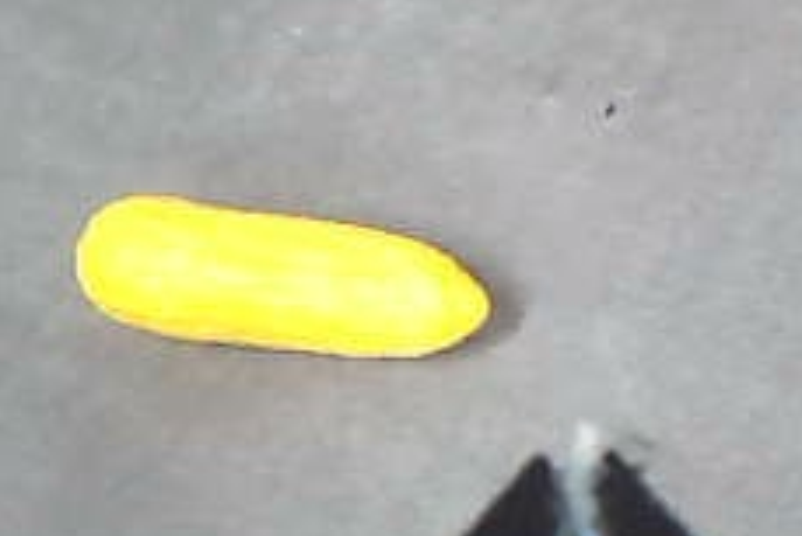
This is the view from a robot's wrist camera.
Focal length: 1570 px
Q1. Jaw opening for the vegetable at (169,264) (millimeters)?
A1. Width-wise, the vegetable at (169,264) comes in at 41mm.

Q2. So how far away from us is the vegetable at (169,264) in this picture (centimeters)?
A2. From the viewpoint of this photo, the vegetable at (169,264) is 49.5cm away.

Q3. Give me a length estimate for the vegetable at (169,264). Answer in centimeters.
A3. The overall length of the vegetable at (169,264) works out to 13.2cm.

